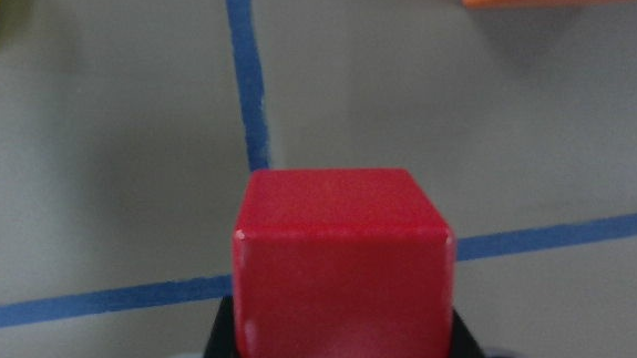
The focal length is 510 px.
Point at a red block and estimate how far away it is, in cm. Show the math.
Position in the image: (345, 252)
Edges: (234, 285), (451, 285)
Size in the image = 451 - 234 = 217 px
Actual size: about 5.0 cm
Distance from the camera = focal length * actual size / size in the image = 510 * 5.0 / 217 = 11.8 cm
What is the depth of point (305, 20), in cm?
19.2
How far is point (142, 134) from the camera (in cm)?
19.8
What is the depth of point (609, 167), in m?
0.204
